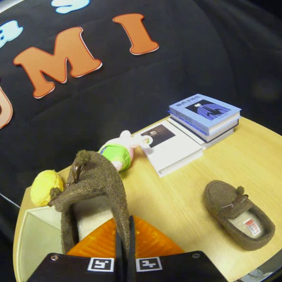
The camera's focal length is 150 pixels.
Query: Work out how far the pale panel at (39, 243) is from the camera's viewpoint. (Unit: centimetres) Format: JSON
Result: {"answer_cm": 23}
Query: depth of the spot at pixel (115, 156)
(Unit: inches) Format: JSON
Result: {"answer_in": 18}
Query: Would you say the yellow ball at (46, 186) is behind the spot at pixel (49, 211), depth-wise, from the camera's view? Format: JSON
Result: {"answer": true}
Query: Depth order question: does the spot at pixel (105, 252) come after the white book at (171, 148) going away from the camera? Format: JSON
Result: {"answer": false}
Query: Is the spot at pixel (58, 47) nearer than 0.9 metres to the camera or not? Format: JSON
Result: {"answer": true}
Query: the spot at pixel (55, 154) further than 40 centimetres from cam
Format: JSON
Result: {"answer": true}
